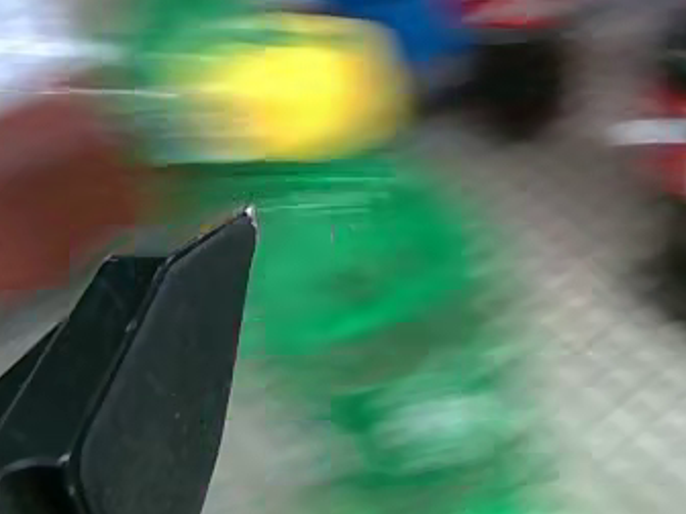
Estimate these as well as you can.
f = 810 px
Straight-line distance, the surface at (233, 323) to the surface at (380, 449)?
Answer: I get 3.2 inches.
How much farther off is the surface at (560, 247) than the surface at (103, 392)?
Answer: Estimated 9.9 inches.
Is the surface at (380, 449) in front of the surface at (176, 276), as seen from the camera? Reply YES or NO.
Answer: NO
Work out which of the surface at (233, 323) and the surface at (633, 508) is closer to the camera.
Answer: Should be the surface at (233, 323).
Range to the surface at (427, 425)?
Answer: About 6.6 inches from the camera.
